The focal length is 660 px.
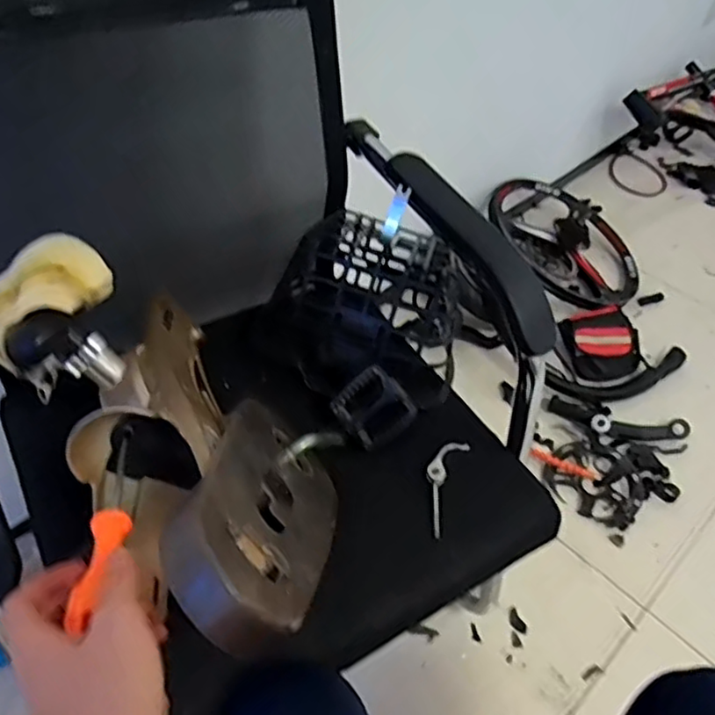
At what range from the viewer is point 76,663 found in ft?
1.081

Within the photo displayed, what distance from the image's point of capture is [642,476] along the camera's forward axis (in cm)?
124.1

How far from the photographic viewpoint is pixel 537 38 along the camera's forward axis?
74.77 inches

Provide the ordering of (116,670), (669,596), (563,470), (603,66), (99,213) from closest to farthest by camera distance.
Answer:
(116,670) < (99,213) < (669,596) < (563,470) < (603,66)

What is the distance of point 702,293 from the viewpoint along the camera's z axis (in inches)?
63.92

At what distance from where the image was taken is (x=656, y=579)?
1.124m

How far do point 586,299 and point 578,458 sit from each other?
408mm

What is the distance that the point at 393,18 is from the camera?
2.044 m

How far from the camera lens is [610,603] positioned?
3.574 ft

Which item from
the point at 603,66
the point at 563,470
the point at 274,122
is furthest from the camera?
the point at 603,66

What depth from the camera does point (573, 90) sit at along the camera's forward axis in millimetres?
1927

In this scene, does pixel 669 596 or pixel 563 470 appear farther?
pixel 563 470

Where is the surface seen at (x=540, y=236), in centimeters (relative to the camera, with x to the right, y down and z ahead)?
(44.1, -29.1, 158.0)

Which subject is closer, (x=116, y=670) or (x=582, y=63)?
(x=116, y=670)

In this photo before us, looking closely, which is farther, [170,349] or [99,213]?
[99,213]

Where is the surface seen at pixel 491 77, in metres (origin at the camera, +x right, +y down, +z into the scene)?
(0.417, -0.870, 2.040)

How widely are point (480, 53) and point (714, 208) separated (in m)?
0.836

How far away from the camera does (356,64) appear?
85.14 inches

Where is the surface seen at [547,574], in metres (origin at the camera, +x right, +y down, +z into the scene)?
(0.322, 0.369, 1.112)

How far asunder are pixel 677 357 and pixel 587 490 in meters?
0.416

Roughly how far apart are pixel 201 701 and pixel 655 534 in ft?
3.018

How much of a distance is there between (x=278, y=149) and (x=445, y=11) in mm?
1320

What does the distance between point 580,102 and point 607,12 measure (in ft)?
0.825
